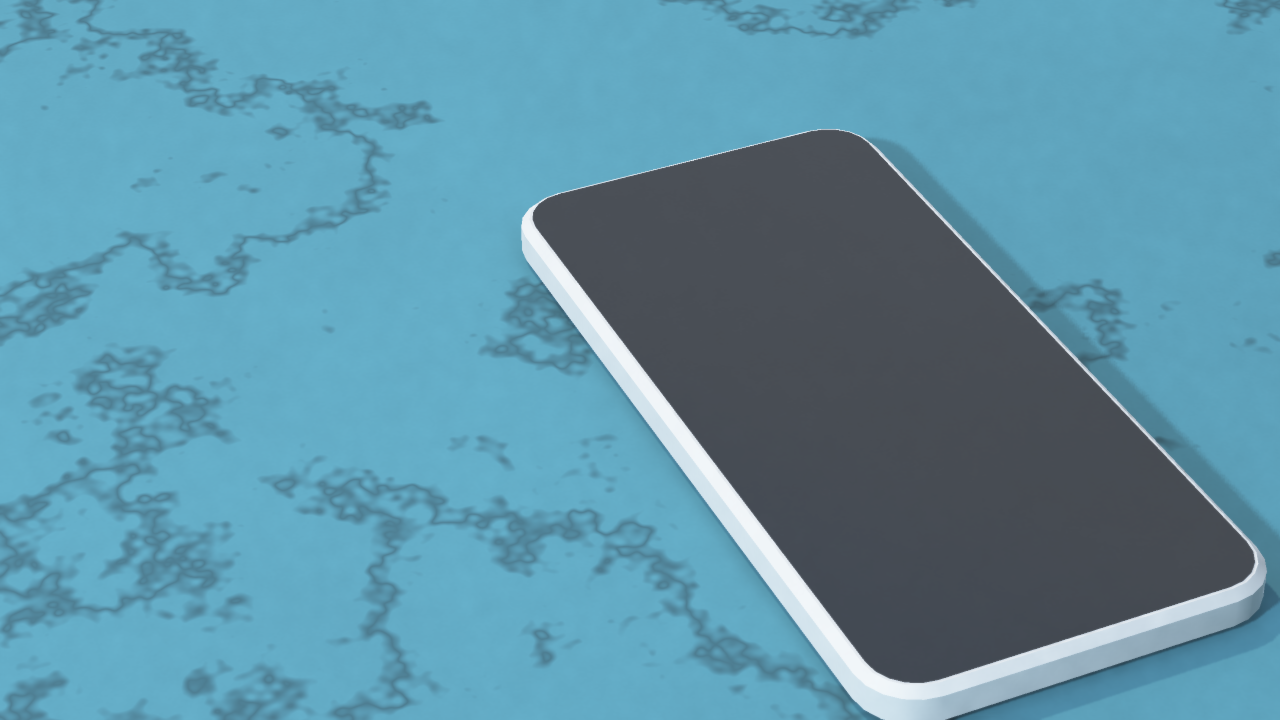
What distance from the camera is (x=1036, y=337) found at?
21.04 inches

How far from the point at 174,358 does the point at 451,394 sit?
0.050 metres

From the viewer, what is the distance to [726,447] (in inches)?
20.09

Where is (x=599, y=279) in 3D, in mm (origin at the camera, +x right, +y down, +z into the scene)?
(-7, -14, 549)

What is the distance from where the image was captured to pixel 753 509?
1.632 ft

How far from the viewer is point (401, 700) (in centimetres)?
47.4

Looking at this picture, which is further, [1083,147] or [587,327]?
[1083,147]

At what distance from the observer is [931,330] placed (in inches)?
21.11

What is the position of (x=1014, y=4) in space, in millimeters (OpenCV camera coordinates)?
(77, -73, 642)

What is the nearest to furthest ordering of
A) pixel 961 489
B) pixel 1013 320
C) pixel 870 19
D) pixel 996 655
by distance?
pixel 996 655 → pixel 961 489 → pixel 1013 320 → pixel 870 19

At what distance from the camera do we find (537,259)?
560 millimetres

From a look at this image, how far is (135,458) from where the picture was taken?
52.2 centimetres

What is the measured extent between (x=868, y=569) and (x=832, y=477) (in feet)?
0.077

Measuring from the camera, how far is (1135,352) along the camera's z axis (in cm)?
54.5

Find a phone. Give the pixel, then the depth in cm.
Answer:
(888,426), 51.5 cm

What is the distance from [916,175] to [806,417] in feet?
0.295

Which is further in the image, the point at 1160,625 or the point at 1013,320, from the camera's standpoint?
the point at 1013,320

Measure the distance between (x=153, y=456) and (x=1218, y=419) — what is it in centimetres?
18.0
